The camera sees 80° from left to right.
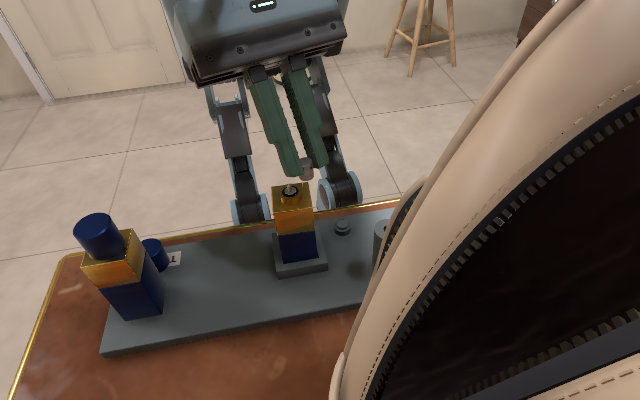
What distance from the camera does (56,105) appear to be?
2.266m

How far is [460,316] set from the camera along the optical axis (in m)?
0.204

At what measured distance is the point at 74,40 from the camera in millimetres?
2114

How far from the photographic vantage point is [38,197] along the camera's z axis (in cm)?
168.4

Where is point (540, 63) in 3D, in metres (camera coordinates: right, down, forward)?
(0.061, -0.038, 0.107)

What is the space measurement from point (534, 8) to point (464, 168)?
268.0 centimetres

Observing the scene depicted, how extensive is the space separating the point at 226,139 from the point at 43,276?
99.8cm

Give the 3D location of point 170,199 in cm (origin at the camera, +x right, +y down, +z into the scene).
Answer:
(-63.7, -0.2, 162.8)

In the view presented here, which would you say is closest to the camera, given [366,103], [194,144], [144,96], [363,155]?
[363,155]

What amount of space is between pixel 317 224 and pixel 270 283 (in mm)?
87

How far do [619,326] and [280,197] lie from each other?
267 mm

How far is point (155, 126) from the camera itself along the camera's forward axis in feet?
6.707

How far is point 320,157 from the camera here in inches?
11.57

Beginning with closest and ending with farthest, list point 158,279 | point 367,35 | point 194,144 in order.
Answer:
point 158,279 < point 194,144 < point 367,35

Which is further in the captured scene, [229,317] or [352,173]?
[352,173]

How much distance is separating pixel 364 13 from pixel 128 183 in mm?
1722

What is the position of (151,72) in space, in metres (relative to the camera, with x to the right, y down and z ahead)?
(-1.016, -0.769, 2.305)

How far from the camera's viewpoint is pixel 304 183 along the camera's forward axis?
343 millimetres

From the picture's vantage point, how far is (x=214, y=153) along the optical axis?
1.844 meters

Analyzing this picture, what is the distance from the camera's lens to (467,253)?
0.362ft

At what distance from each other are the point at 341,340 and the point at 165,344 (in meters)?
0.155

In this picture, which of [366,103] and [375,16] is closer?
[366,103]

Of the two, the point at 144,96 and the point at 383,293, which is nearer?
the point at 383,293
